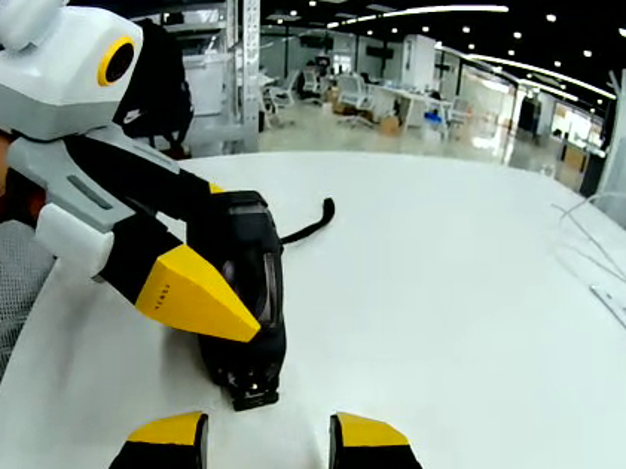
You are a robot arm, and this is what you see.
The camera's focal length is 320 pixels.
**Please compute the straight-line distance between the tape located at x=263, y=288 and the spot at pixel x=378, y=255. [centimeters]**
~16.0 centimeters.

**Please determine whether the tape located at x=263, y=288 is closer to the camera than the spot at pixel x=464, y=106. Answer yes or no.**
Yes.

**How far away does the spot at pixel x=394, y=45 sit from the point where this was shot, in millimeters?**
~4830 millimeters.

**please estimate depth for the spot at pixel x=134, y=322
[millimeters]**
~180 millimeters.

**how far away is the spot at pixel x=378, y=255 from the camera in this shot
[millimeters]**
~278 millimeters.

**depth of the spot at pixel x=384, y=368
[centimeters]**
~17.3 centimeters.

